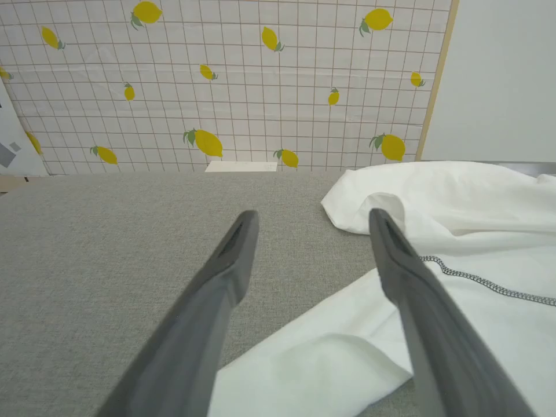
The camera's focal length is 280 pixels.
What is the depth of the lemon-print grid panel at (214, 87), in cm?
82.2
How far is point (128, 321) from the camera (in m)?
0.201
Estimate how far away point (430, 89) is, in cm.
82.1
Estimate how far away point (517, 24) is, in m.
0.881
